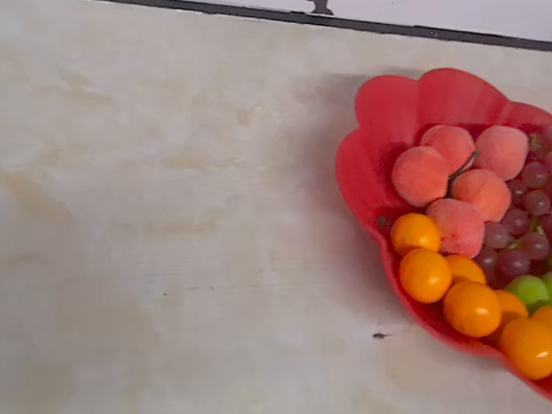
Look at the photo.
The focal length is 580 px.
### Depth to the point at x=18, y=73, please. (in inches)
16.0

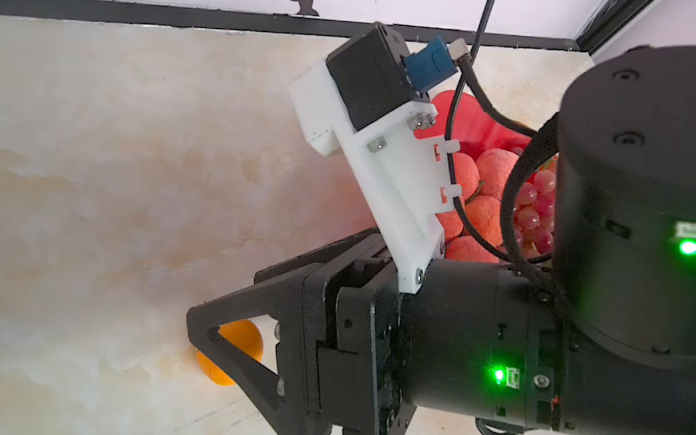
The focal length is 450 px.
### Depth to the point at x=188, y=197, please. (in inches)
11.2

